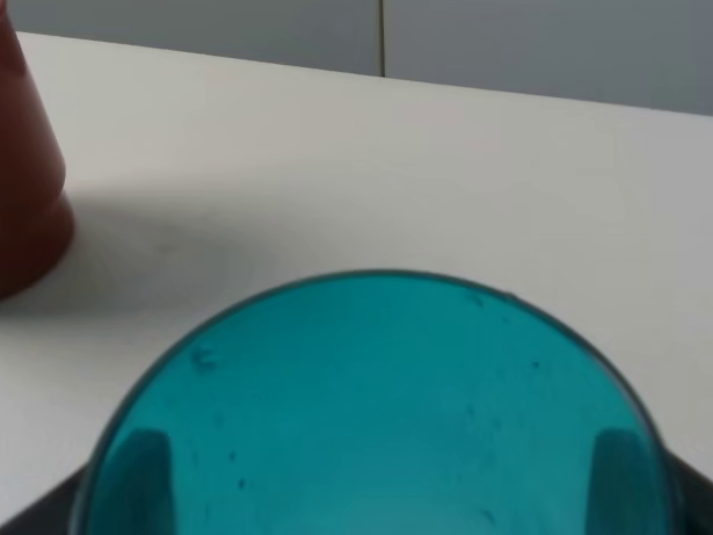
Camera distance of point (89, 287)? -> About 24.7 centimetres from the camera.
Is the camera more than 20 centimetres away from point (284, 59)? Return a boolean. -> True
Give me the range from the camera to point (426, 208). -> Somewhere near 26.8 centimetres.
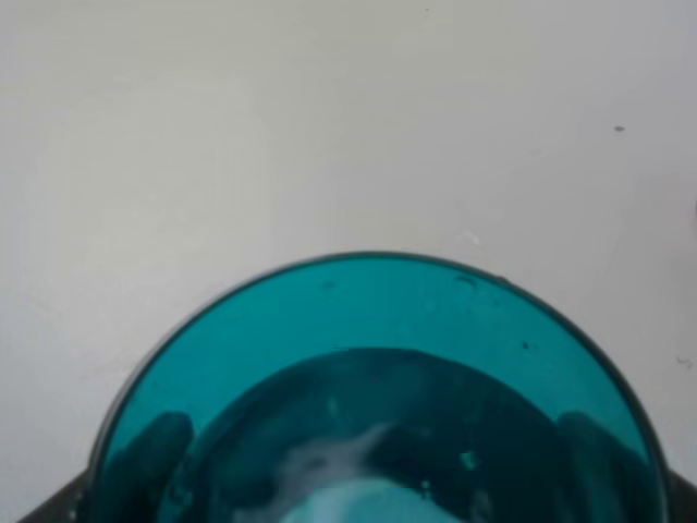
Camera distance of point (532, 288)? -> About 22.6 centimetres from the camera.
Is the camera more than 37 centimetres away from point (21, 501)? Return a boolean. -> False
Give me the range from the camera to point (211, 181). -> Somewhere near 27.9 centimetres.
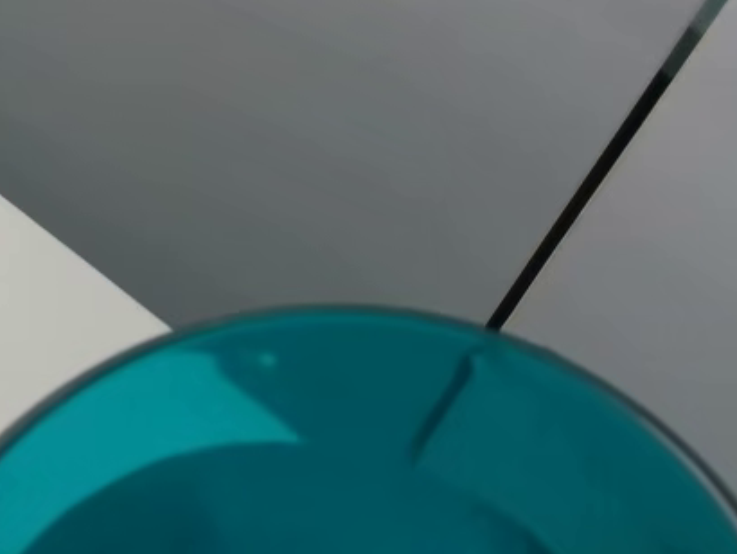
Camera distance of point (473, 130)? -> About 37.4 centimetres from the camera.
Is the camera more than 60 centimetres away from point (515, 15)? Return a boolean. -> False
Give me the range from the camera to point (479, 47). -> Somewhere near 35.9 centimetres.
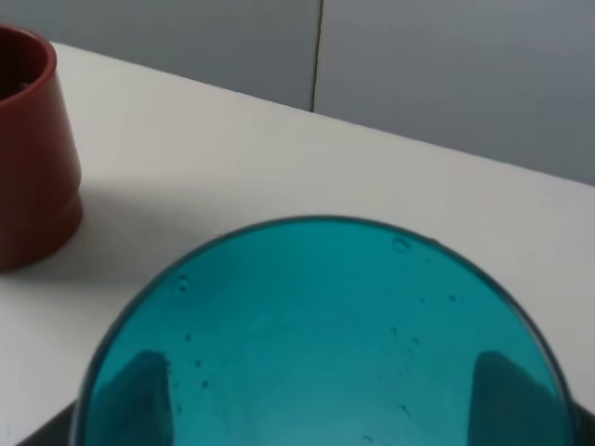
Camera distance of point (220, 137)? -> About 34.8 centimetres from the camera.
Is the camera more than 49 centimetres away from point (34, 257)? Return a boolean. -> False
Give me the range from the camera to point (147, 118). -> Somewhere near 35.7 centimetres.
